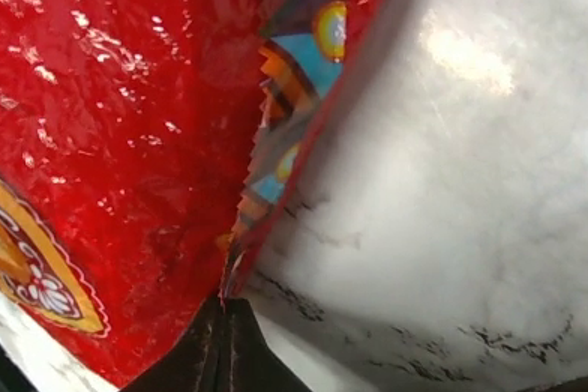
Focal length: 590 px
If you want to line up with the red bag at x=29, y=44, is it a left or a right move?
left
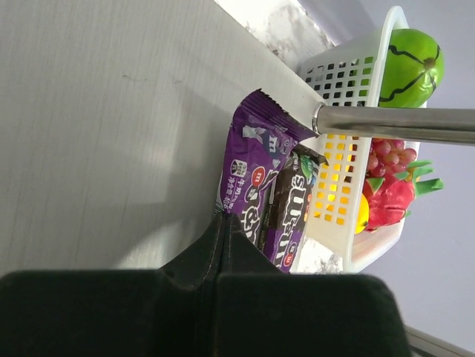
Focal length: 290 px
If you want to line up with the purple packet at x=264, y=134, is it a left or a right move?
right
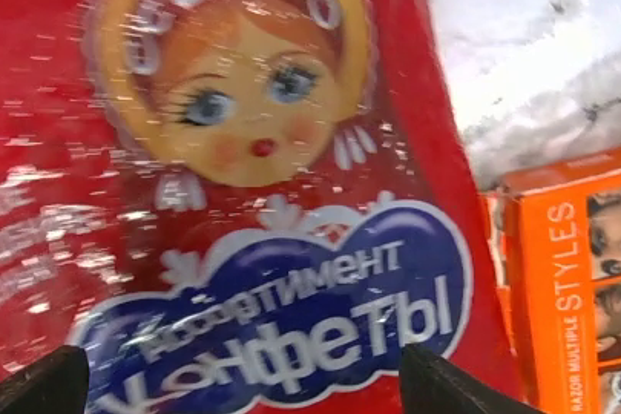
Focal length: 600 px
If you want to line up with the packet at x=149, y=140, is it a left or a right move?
left
